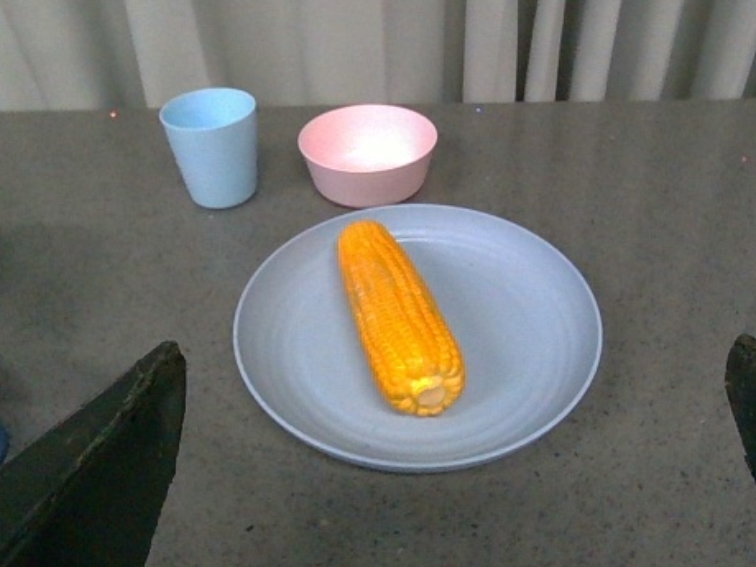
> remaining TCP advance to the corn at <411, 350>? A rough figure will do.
The corn at <411, 350> is 19 centimeters ahead.
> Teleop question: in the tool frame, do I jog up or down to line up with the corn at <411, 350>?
You'd move down.
